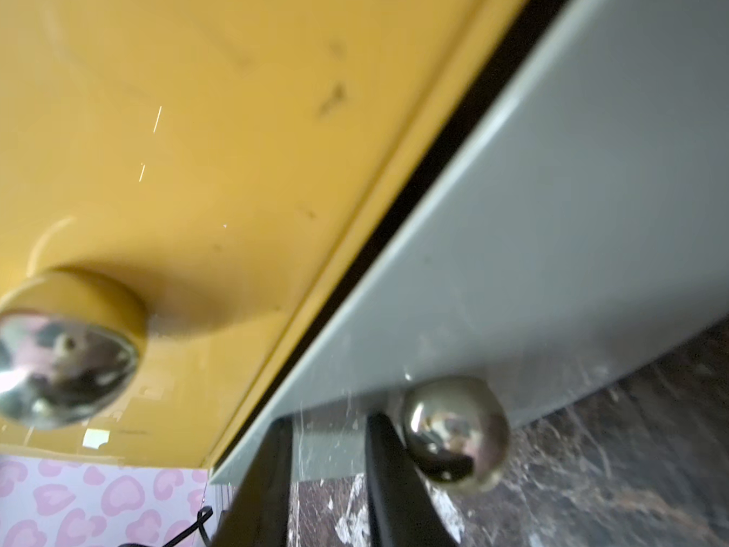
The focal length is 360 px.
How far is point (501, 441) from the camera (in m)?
0.074
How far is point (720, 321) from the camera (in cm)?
8.7
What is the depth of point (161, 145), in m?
0.043
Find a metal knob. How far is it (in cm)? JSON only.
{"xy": [453, 416], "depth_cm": 7.3}
